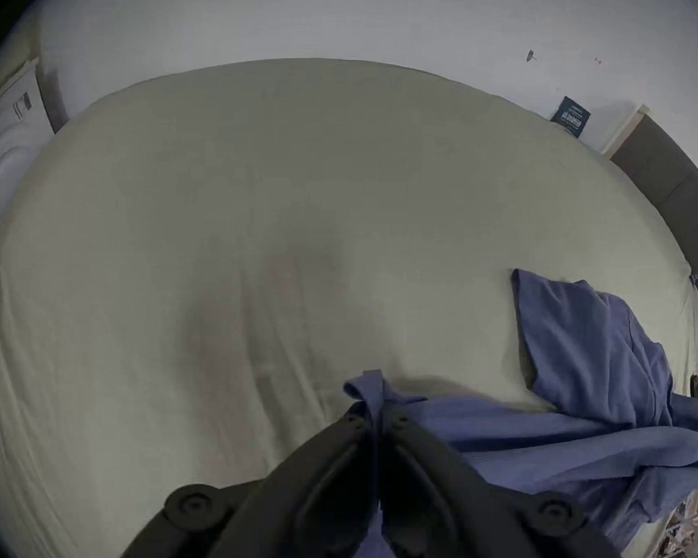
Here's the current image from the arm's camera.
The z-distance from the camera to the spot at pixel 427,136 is 28.9 cm.
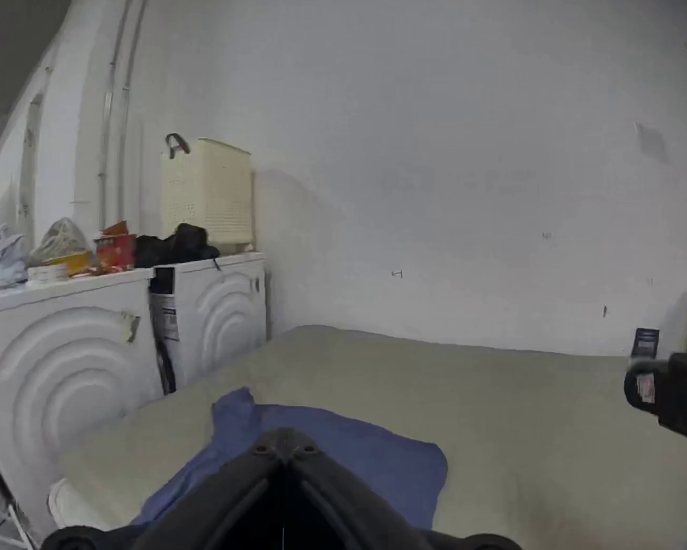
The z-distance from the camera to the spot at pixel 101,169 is 122.0 cm.
